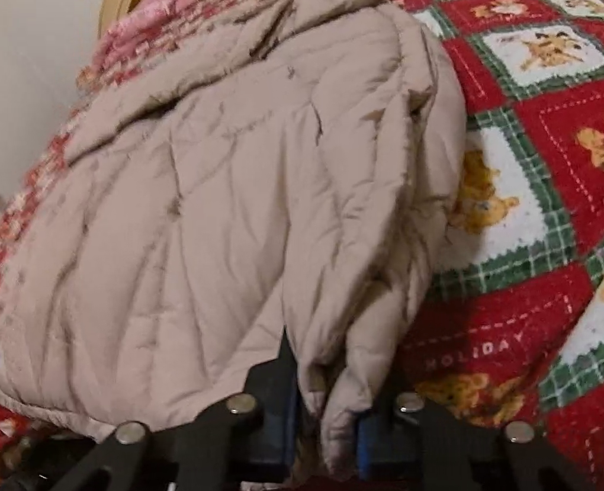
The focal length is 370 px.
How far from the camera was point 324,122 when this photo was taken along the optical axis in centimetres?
15.8

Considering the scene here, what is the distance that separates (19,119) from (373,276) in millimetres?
2598

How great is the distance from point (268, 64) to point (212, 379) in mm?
232

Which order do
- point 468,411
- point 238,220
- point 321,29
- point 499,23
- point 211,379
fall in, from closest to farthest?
point 468,411 < point 211,379 < point 238,220 < point 499,23 < point 321,29

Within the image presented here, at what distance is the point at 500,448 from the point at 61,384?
24.7 centimetres

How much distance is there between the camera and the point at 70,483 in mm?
50

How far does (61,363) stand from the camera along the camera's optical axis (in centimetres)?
19.7

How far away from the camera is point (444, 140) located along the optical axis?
5.07 inches

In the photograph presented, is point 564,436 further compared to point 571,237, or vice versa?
point 571,237

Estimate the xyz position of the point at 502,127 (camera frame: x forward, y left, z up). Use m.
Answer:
(0.151, -0.098, 0.058)

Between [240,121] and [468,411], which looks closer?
[468,411]

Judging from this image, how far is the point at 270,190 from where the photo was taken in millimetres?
156

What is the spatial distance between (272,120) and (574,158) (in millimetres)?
155

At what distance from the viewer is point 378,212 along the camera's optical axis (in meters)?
0.10

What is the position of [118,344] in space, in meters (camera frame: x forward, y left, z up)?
(0.168, 0.097, -0.052)

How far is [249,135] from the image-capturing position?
0.20 m

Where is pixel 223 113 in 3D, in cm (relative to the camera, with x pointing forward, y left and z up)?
(23.8, 5.6, 9.2)

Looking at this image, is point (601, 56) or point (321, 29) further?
point (321, 29)

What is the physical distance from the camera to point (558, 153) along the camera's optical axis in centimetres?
12.6

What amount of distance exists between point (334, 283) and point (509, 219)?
83 millimetres

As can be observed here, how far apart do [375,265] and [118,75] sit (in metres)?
1.27

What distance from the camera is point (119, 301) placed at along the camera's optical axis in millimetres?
177

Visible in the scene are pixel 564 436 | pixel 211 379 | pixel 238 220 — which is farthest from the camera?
pixel 238 220
